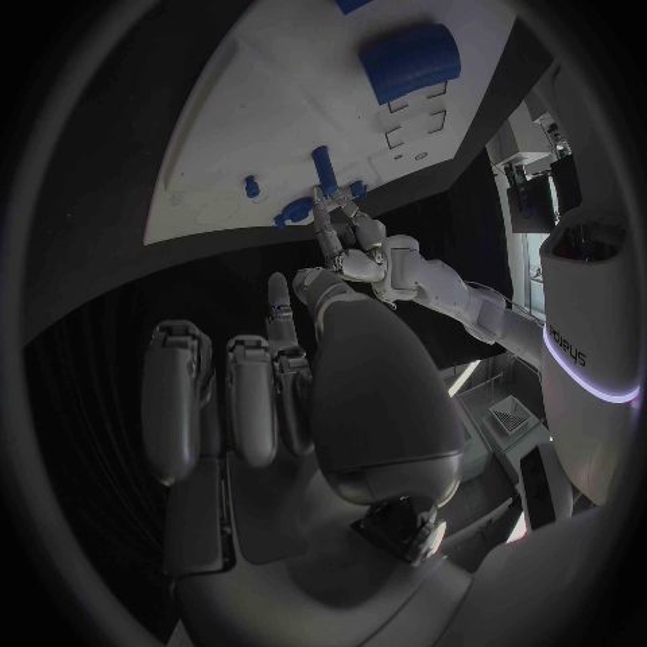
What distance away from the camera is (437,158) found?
24.6 cm

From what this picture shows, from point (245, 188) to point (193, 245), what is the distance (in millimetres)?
172

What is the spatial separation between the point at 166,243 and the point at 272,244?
357mm

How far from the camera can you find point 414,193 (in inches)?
19.96

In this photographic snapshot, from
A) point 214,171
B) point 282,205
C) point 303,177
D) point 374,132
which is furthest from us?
point 282,205

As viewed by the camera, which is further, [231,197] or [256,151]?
[231,197]

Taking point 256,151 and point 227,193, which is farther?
point 227,193

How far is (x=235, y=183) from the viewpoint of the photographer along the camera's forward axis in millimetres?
145

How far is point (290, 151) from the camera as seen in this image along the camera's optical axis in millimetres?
134

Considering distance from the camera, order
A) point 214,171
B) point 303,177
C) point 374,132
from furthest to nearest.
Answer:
point 303,177 > point 374,132 > point 214,171

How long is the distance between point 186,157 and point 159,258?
210 mm

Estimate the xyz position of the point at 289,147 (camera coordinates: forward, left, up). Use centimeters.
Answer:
(12.8, 2.6, 12.2)

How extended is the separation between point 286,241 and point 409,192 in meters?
0.42

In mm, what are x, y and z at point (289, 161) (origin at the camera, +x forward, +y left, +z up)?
(149, 29, 127)

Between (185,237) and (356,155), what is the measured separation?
256 mm

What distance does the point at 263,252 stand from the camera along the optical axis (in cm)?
49.6

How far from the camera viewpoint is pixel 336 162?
0.20 m

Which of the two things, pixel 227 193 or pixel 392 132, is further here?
pixel 227 193

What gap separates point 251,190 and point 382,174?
0.816 ft

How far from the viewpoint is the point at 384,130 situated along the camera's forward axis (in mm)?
133

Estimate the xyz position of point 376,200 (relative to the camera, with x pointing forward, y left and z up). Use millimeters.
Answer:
(465, -167, 285)

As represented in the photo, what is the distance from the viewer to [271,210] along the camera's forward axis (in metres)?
0.28

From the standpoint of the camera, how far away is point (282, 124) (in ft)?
0.33
